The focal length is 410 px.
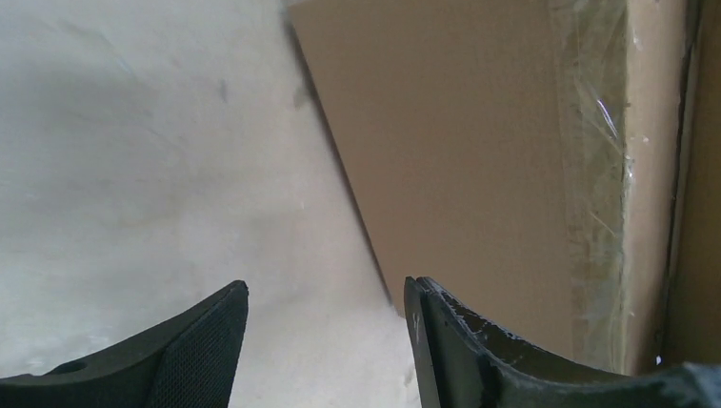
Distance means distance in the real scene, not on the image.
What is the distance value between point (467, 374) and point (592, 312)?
0.456ft

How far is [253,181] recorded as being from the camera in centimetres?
25.3

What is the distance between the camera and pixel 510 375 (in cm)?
6.4

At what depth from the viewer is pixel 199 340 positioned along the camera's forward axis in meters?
0.090

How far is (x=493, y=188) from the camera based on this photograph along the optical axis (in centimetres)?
20.3

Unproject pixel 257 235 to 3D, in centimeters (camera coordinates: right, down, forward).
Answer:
(-6.5, 2.0, 25.7)

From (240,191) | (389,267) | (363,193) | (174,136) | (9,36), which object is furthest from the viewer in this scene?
(389,267)

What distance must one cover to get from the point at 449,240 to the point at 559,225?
0.077 metres

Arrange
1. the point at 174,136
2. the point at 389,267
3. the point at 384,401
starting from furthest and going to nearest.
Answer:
1. the point at 384,401
2. the point at 389,267
3. the point at 174,136

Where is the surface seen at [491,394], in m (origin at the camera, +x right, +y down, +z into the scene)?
(0.022, 0.032, 0.068)

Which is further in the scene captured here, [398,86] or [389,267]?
[389,267]

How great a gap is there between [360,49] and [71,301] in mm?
187

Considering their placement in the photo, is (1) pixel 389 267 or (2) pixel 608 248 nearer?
(2) pixel 608 248

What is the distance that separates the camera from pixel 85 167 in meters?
0.182

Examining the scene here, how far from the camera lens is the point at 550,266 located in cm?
19.7

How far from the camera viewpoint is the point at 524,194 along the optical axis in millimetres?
191

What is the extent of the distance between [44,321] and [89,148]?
7.9cm

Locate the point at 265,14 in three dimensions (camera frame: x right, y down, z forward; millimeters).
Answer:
(-59, -116, 253)

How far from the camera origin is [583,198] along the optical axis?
170mm

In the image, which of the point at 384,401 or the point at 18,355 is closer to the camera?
the point at 18,355

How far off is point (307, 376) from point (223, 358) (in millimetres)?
208

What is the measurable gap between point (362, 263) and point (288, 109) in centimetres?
13.9

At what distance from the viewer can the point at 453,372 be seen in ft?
0.291
